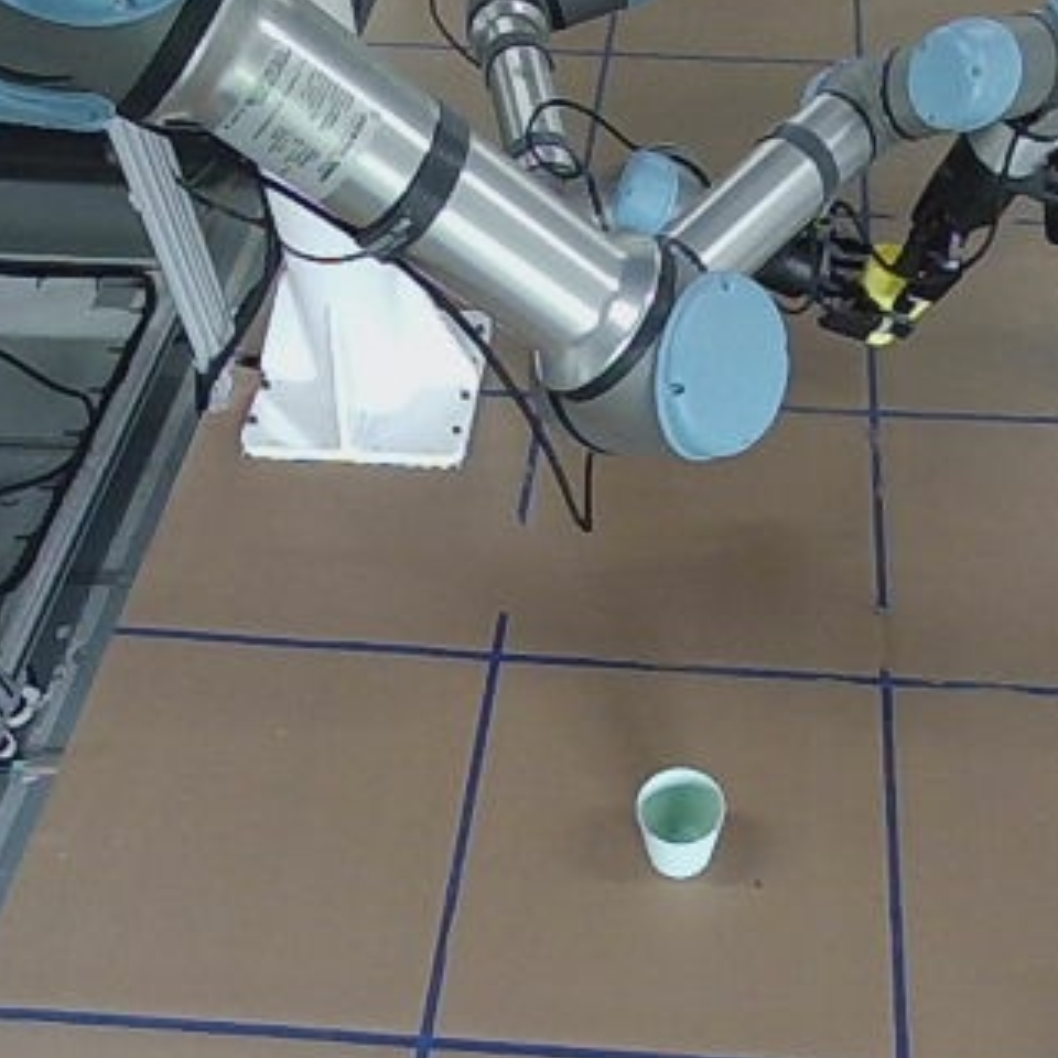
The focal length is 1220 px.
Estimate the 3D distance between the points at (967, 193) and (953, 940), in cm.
67.0
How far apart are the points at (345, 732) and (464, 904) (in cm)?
22.7
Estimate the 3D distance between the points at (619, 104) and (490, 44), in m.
0.499
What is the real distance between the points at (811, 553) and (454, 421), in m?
0.450
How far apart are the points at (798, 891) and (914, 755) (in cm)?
18.9
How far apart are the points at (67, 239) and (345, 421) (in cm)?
214.6
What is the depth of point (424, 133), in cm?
65.8
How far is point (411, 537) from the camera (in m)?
1.350
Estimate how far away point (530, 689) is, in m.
1.231
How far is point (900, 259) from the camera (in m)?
1.212
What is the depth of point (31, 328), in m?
2.676
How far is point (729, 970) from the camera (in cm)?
106.0
